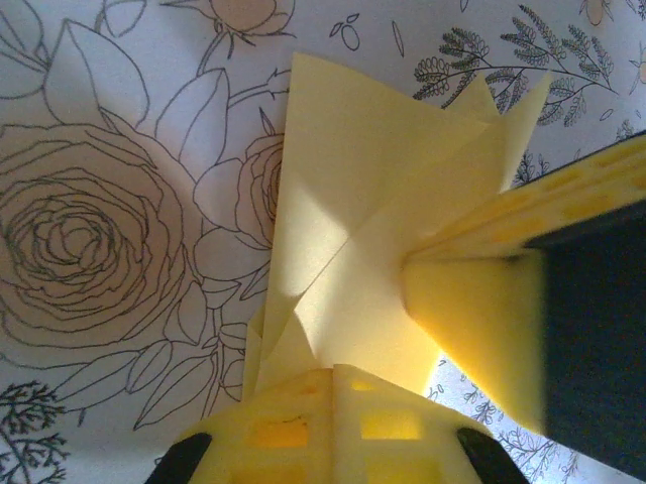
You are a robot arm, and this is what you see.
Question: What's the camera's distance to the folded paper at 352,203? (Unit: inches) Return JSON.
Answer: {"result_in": 3.6}

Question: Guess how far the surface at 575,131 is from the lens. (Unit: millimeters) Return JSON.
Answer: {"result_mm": 143}

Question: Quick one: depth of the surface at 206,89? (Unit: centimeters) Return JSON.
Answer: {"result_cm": 7.4}

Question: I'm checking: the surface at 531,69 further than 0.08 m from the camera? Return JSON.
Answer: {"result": true}

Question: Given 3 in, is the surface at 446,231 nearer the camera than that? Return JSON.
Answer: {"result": false}

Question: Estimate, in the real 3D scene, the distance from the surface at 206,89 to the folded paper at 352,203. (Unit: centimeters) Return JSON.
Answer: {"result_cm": 3.9}

